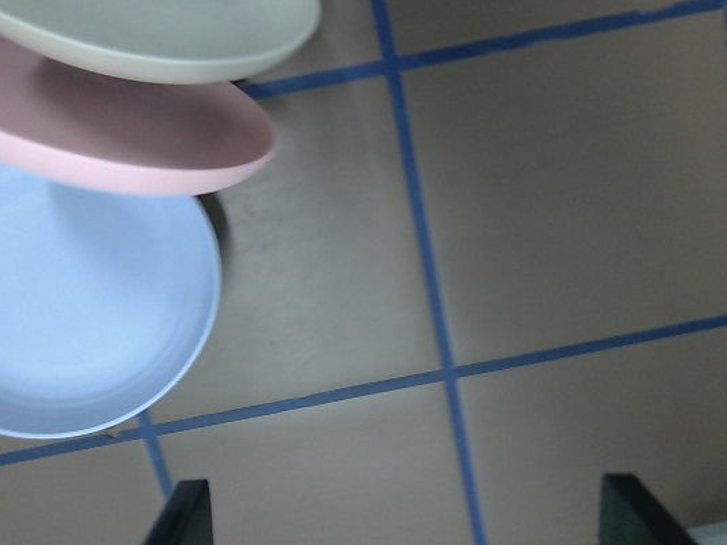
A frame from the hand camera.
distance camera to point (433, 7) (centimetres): 43
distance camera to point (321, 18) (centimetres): 42
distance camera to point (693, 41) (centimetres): 44
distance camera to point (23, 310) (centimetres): 43
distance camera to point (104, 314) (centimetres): 44
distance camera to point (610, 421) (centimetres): 52
